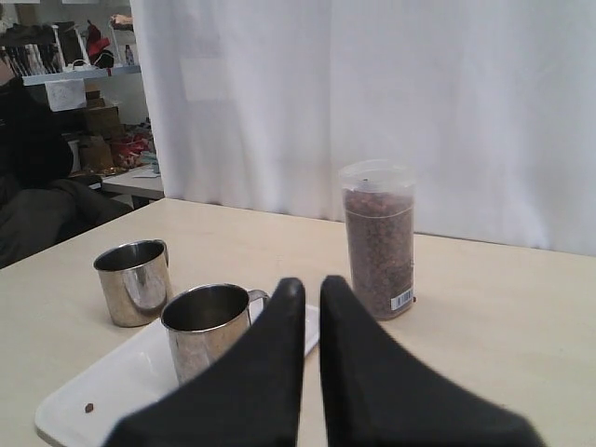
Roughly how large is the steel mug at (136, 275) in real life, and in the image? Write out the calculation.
Physical size ≈ 10.0 cm
Edges: (126, 244), (152, 320)
Size in the image = √((152 − 126)² + (320 − 244)²) = 80 px
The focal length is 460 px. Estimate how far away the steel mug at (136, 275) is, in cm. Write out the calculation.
Distance from the camera = focal length × physical size ÷ size in the image = 460 × 10.0 ÷ 80 = 57.5 cm
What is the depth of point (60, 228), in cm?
96.8
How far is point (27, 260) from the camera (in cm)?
78.2
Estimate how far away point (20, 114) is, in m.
0.995
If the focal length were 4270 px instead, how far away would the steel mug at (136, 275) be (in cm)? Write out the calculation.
Distance from the camera = focal length × physical size ÷ size in the image = 4270 × 10.0 ÷ 80 = 533.8 cm
